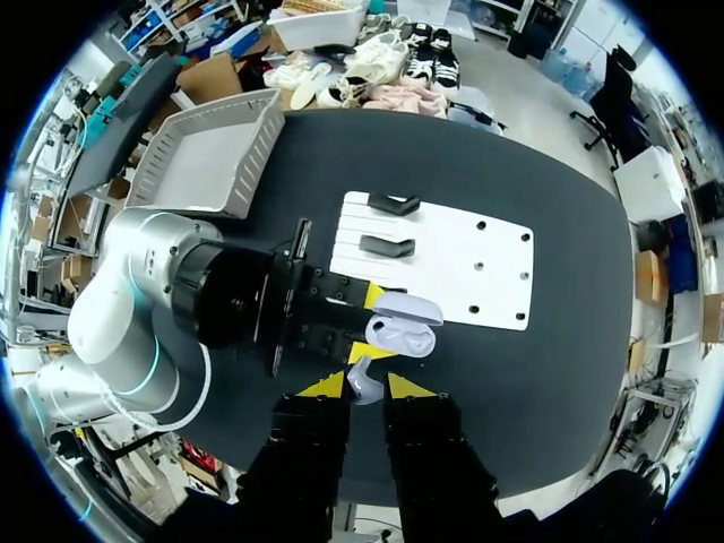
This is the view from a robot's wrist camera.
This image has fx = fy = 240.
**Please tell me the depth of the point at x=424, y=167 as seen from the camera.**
0.33 m

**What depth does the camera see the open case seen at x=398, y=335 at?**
0.16 m

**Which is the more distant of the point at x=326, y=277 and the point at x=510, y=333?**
the point at x=510, y=333

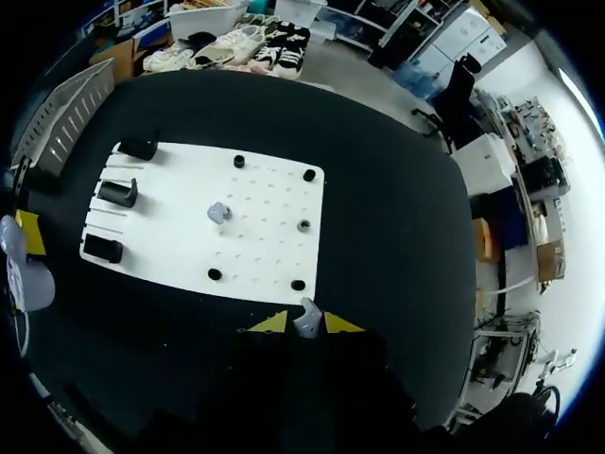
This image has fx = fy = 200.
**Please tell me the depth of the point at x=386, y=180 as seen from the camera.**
0.27 m

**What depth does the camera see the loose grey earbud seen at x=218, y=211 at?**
0.16 m

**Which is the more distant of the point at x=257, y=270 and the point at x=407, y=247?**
the point at x=407, y=247

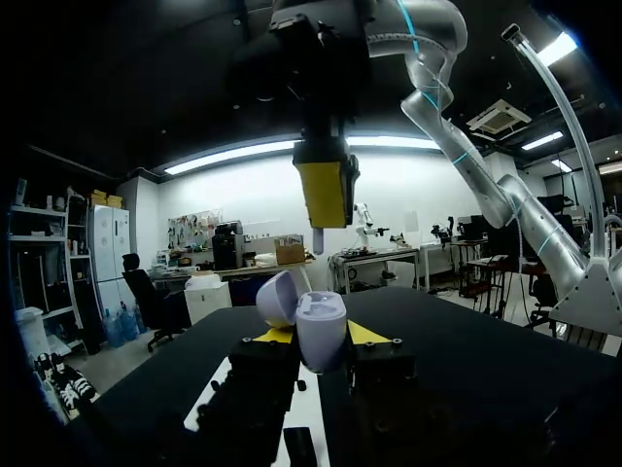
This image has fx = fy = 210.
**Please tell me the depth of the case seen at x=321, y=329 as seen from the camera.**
0.09 m

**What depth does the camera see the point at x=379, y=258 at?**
2.23 m

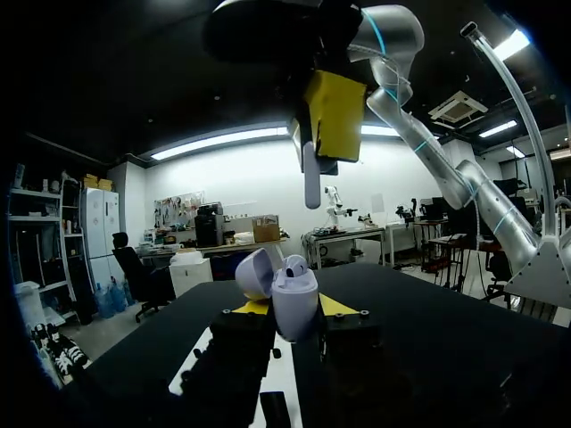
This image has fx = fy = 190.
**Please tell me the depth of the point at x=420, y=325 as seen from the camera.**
0.23 m

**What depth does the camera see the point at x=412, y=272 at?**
2.40 m

